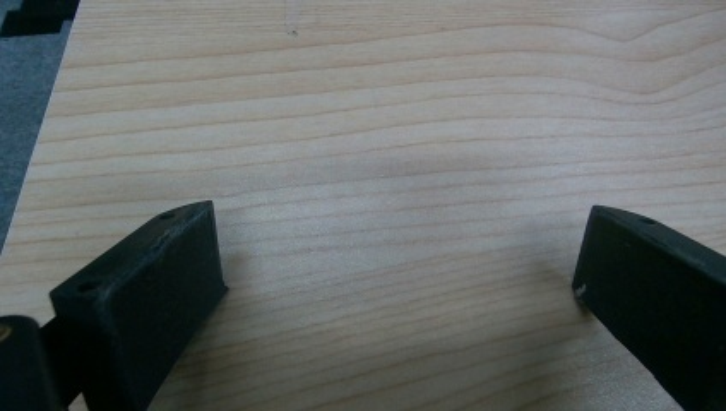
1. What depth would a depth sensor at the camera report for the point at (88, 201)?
About 10.6 cm
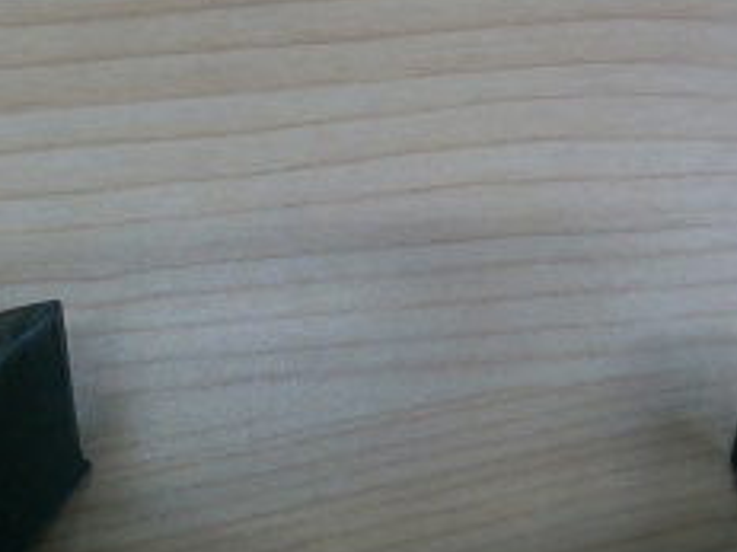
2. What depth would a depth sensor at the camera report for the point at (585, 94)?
About 12.8 cm
